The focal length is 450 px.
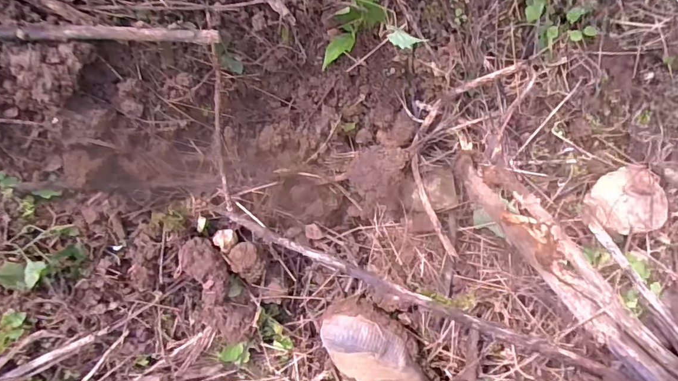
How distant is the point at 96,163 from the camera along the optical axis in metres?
0.39

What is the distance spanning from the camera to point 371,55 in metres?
0.46

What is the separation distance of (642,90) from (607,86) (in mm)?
50

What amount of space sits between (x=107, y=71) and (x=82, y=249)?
0.551 ft

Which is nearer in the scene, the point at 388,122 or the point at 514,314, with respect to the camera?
the point at 388,122

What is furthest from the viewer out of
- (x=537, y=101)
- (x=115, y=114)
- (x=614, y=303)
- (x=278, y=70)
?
(x=537, y=101)

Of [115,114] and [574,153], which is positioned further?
[574,153]

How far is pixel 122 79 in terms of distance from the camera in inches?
15.61

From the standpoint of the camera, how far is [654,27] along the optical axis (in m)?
0.47

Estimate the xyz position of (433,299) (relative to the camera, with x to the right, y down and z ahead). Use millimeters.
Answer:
(64, 73, 304)

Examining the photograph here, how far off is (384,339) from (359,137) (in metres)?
0.22

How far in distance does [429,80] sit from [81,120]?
33.1cm

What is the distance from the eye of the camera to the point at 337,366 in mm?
543

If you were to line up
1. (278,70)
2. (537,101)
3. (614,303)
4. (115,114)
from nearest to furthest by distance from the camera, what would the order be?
(614,303)
(115,114)
(278,70)
(537,101)

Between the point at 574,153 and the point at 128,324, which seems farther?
the point at 574,153

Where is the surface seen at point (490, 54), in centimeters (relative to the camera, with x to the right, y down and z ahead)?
(15.7, -14.1, 46.3)

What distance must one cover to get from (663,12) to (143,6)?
1.726 feet

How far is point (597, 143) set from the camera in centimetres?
54.2

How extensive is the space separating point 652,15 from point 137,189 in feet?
1.85

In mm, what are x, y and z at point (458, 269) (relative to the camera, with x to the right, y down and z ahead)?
(142, 94, 535)

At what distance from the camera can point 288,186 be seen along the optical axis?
1.615ft

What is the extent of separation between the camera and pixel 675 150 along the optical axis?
577 mm

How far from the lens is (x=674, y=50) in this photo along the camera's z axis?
49.8 centimetres
